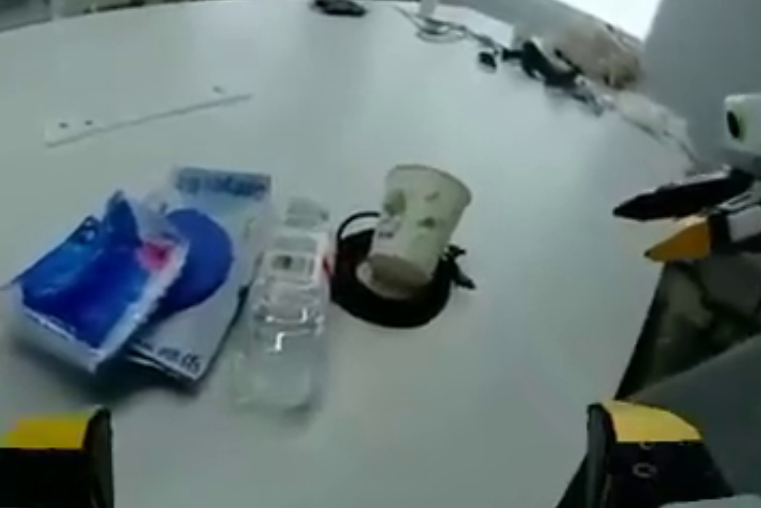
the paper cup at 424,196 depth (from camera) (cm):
35.1
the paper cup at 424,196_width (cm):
5.7
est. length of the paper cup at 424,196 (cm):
9.7
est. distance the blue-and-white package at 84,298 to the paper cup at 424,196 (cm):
25.5
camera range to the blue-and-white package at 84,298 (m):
0.245
